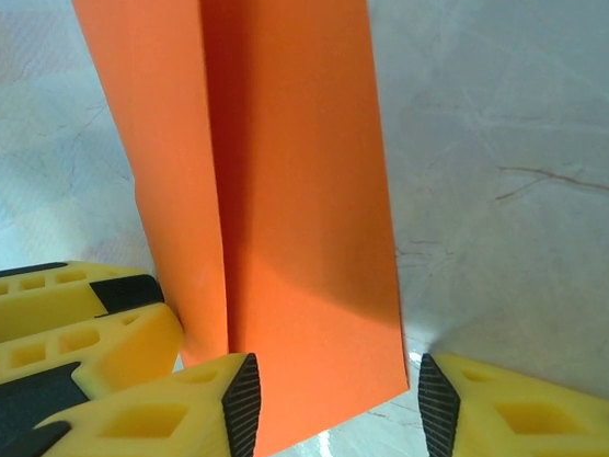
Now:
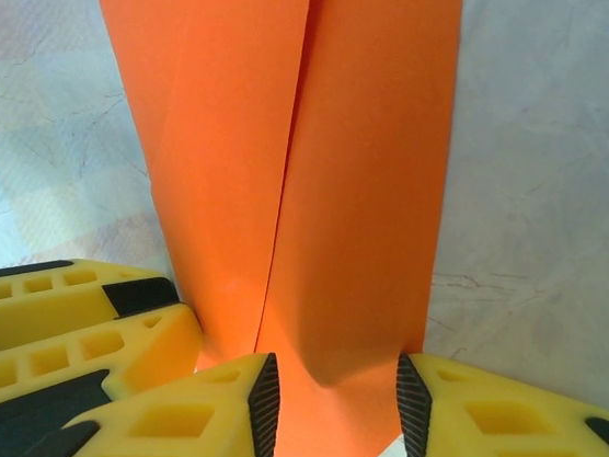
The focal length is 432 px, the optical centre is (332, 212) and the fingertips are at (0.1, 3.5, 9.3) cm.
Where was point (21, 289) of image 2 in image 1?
[17, 287]
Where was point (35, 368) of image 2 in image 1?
[14, 361]
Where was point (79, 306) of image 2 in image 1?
[67, 301]
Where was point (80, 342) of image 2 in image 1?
[59, 338]
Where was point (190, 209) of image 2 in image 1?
[167, 208]
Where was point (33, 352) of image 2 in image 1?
[15, 347]
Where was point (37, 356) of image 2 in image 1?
[18, 351]
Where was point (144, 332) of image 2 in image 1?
[120, 329]
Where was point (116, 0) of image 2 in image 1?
[90, 22]
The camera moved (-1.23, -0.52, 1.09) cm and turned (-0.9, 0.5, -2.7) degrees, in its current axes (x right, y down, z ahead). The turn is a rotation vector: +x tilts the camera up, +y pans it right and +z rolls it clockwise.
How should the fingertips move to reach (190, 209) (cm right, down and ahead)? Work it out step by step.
Match in image 1: (167, 208)
Lens distortion: small
With the camera's turn undone = (167, 208) rotated by (0.9, -0.5, 2.7) degrees = (163, 193)
Parallax in x = 163 - 190 = -27 px
Pixels from centre = 163 - 332 = -169 px
Depth = (focal length * move right - pixels from centre * move ahead) / parallax = (432 * (-1.23) - (-169) * 1.09) / (-27) = (-531.36 - (-184.21)) / (-27) = -347.15 / (-27) = 12.9 cm
Right of the camera = (x - centre x) * depth / focal length = (190 - 332) * 12.9 / 432 = -4.2 cm
Down from the camera = (y - centre y) * depth / focal length = (209 - 212) * 12.9 / 432 = -0.1 cm
Offset = (right, down, depth) - fingertips = (-4.2, -0.1, 12.9) - (0.1, 3.5, 9.3) = (-4.3, -3.6, 3.6) cm
Between the fingers? no
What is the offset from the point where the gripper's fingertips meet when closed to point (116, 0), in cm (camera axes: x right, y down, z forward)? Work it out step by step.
Match in image 1: (90, 22)
Lens distortion: small
With the camera's turn undone = (90, 22) rotated by (0.9, -0.5, 2.7) degrees = (93, 1)
Parallax in x = 93 - 116 = -23 px
Pixels from centre = 93 - 332 = -239 px
Depth = (focal length * move right - pixels from centre * move ahead) / parallax = (432 * (-1.23) - (-239) * 1.09) / (-23) = (-531.36 - (-260.51)) / (-23) = -270.85 / (-23) = 11.8 cm
Right of the camera = (x - centre x) * depth / focal length = (116 - 332) * 11.8 / 432 = -5.9 cm
Down from the camera = (y - centre y) * depth / focal length = (0 - 212) * 11.8 / 432 = -5.8 cm
Offset = (right, down, depth) - fingertips = (-5.9, -5.8, 11.8) - (0.1, 3.5, 9.3) = (-6.0, -9.3, 2.5) cm
Between the fingers? no
